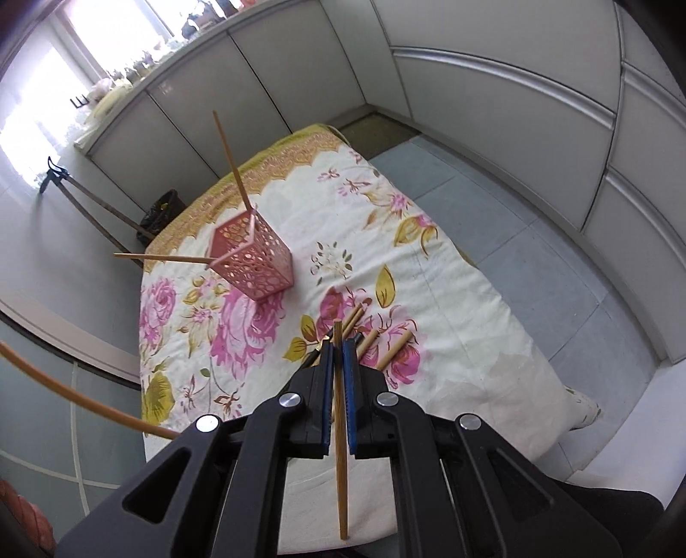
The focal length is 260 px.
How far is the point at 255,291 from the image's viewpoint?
356 mm

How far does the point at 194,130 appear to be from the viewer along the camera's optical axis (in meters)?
0.871

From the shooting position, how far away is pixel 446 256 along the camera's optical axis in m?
0.289

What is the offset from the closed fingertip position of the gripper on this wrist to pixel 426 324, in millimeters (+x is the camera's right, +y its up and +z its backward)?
(90, -6, -131)

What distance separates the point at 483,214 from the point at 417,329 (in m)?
0.566

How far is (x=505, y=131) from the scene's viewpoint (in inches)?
18.91

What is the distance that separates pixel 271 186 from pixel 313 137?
0.171 m

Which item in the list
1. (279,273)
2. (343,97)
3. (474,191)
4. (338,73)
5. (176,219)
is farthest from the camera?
(343,97)

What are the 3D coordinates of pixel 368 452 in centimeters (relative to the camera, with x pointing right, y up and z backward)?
(0.8, -4.8, -6.4)

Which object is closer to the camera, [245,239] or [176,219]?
[245,239]

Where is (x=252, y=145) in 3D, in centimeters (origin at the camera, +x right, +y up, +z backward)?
(-39.4, 63.5, -104.9)

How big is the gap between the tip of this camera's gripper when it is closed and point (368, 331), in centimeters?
15.9

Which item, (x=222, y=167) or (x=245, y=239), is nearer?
(x=245, y=239)

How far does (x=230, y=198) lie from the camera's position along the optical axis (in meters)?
0.556

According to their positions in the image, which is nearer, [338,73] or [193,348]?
[193,348]

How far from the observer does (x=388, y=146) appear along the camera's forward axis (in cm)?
96.7

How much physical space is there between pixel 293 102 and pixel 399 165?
581 millimetres

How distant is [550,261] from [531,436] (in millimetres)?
540

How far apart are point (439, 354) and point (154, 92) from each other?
1262 mm

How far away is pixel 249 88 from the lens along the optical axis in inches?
33.24

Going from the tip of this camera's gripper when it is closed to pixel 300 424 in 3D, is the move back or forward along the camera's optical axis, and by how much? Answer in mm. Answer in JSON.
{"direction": "back", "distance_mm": 59}

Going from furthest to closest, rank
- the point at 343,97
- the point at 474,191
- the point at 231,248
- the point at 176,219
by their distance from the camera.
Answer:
the point at 343,97 → the point at 474,191 → the point at 176,219 → the point at 231,248

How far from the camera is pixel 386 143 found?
0.982m

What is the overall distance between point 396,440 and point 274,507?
0.037m

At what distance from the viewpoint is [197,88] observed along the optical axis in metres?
0.740

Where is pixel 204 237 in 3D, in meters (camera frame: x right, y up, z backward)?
(-0.292, 0.101, -0.519)

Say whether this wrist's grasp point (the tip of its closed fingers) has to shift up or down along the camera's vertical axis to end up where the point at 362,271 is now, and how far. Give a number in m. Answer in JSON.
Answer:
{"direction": "up", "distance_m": 0.052}
